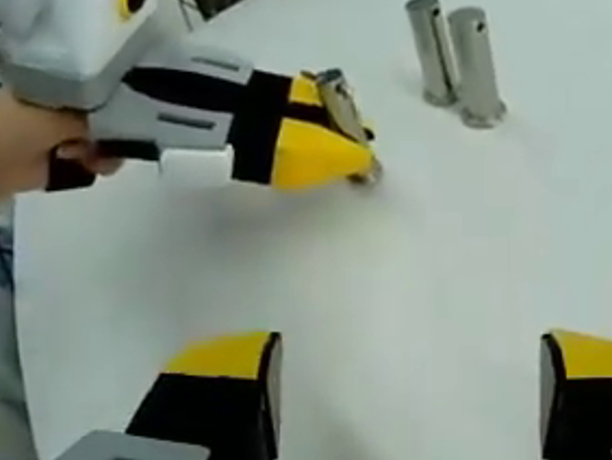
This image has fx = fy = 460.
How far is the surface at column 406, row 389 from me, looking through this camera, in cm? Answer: approximately 16.2 cm
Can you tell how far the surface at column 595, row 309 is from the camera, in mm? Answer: approximately 147 mm
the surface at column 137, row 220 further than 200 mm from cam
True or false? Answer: true
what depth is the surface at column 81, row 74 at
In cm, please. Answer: approximately 16.1 cm
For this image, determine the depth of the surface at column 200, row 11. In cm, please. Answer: approximately 190.2 cm
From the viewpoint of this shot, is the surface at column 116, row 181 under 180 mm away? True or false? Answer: false
